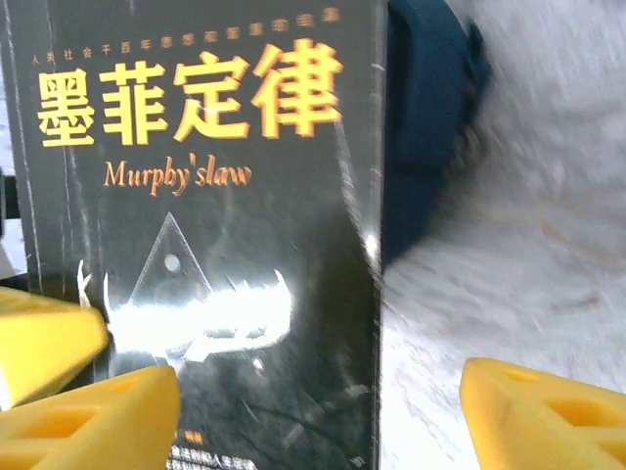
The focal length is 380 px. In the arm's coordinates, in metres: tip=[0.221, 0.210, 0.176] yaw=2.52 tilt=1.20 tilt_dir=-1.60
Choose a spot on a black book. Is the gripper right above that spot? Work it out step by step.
Black book: pixel (199, 139)
Where the gripper would land: (359, 381)
Error right in the image ≈ -0.011 m
Error up in the image ≈ 0.065 m
Image right, in the arm's axes = (cos(yaw), sin(yaw)) = (cos(2.52), sin(2.52)) = (-0.813, 0.582)
Image up, in the arm's axes = (-sin(yaw), cos(yaw)) = (-0.582, -0.813)
Move = error right * image right + error up * image up = -0.011 * (-0.813, 0.582) + 0.065 * (-0.582, -0.813) = (-0.029, -0.059) m
Target = tip + move = (0.221, 0.210) + (-0.029, -0.059) = (0.192, 0.151) m
Distance to move = sqrt((-0.029)^2 + (-0.059)^2) = 0.066 m
Lined up (within 0.02 m)? 0.066 >= 0.02, so no
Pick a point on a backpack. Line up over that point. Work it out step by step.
Backpack: pixel (437, 66)
Where the gripper would land: (359, 381)
Error right in the image ≈ -0.016 m, ignoring height (the point only appears right of the landing spot because of the viewpoint)
Error up in the image ≈ 0.187 m
Image right, in the arm's axes = (cos(yaw), sin(yaw)) = (cos(2.52), sin(2.52)) = (-0.813, 0.582)
Image up, in the arm's axes = (-sin(yaw), cos(yaw)) = (-0.582, -0.813)
Move = error right * image right + error up * image up = -0.016 * (-0.813, 0.582) + 0.187 * (-0.582, -0.813) = (-0.096, -0.161) m
Target = tip + move = (0.221, 0.210) + (-0.096, -0.161) = (0.125, 0.049) m
Distance to move = sqrt((-0.096)^2 + (-0.161)^2) = 0.187 m
Lined up already (within 0.02 m)? 0.187 >= 0.02, so no
